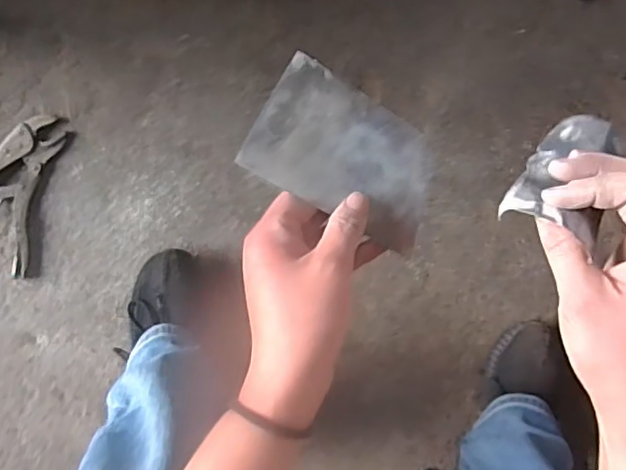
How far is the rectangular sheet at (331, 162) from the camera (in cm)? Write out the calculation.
Endpoints: (262, 107), (426, 199)
Actual span ≈ 11.4 cm
Span in pixels = √((426 - 262)² + (199 - 107)²) = 188 px
Focal length ≈ 580 px
Distance from the camera = focal length · actual span / span in pixels = 580 · 11.4 / 188 = 35.2 cm
